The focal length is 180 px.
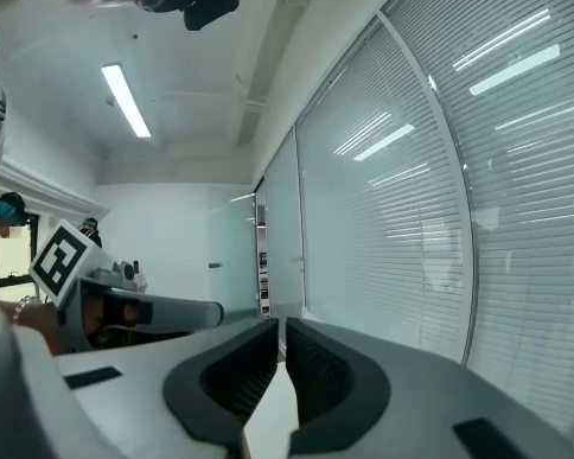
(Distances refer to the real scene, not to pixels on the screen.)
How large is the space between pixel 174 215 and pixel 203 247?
30.98 inches

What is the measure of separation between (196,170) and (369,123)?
337.3 centimetres

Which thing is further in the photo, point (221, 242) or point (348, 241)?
point (221, 242)

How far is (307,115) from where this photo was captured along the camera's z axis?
131.3cm

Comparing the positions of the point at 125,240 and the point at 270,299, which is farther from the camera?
the point at 125,240

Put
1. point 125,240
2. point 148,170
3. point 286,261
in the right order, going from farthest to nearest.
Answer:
1. point 148,170
2. point 125,240
3. point 286,261

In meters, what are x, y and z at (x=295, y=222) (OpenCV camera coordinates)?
(0.075, -0.061, 1.514)

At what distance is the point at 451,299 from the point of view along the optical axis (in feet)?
1.38

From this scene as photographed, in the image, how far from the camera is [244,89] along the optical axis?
212.0 centimetres

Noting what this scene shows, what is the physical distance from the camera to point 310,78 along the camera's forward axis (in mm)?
1211

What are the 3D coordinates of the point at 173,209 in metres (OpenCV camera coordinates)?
(-2.049, -0.375, 2.934)

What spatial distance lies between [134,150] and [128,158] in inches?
8.17

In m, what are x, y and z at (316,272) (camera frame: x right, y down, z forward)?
(0.201, 0.295, 1.207)

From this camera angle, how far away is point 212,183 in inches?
130.45

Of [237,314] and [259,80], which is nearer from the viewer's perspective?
[259,80]

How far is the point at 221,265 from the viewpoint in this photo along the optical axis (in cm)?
306.7

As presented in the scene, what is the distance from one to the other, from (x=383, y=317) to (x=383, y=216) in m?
0.43

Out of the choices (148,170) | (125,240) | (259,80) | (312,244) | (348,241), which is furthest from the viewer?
(148,170)

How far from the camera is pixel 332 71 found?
91.7 cm

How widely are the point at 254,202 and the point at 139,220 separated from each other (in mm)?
2182

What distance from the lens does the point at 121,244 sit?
2.50 metres

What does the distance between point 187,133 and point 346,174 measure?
3.38 metres

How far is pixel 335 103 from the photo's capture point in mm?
974
